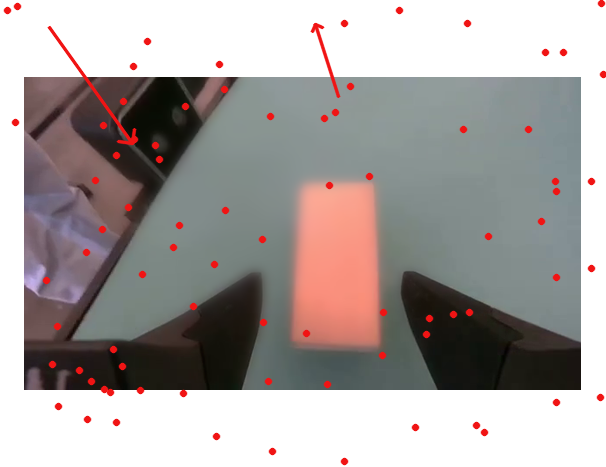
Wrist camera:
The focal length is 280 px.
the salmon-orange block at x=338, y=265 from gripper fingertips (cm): 1.0
